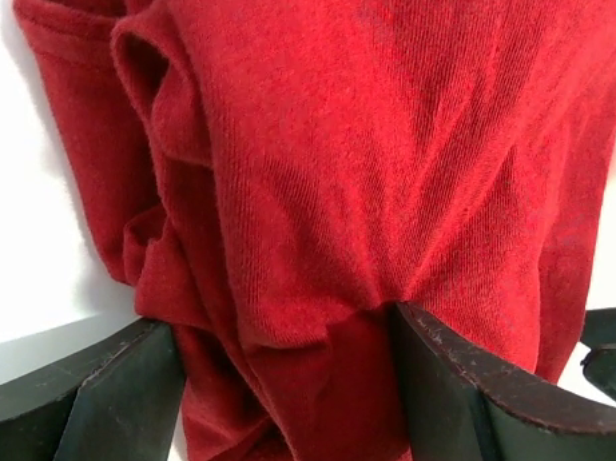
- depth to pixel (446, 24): 12 centimetres.
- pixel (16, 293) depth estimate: 12 centimetres.
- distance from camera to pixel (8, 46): 11 centimetres.
